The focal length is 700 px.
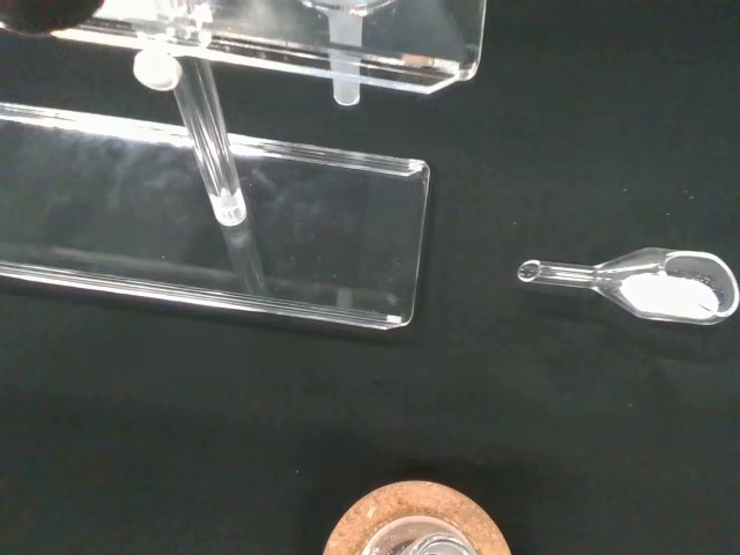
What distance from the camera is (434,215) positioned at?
14.72 inches

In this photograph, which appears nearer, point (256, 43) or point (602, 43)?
point (256, 43)

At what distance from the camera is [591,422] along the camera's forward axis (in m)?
0.33

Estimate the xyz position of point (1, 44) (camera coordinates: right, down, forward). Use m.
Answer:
(-0.211, -0.133, 0.404)

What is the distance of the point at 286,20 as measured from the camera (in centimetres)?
19.5

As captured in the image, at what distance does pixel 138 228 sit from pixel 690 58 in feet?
1.09

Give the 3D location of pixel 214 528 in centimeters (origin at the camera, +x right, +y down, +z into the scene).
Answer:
(-6.8, 10.8, 30.7)

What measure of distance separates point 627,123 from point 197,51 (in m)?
0.28

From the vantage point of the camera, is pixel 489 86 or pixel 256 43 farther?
pixel 489 86

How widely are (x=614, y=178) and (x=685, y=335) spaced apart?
0.09m

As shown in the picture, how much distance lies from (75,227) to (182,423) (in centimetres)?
11.7

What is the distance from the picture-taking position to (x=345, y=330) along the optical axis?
0.34 meters

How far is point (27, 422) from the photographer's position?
12.64 inches

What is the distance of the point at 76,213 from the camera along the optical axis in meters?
0.36

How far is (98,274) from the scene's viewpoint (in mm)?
350

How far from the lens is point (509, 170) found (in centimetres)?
38.7

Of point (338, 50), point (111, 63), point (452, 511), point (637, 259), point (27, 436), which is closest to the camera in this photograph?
point (338, 50)

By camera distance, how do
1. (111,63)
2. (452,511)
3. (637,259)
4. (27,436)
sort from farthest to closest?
(111,63) → (637,259) → (27,436) → (452,511)

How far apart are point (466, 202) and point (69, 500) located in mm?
237

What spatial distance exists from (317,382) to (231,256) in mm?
79

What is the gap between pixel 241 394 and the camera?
0.33 m

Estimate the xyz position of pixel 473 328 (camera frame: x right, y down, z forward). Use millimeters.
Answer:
(50, 25, 349)

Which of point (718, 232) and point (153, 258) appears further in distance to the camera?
point (718, 232)
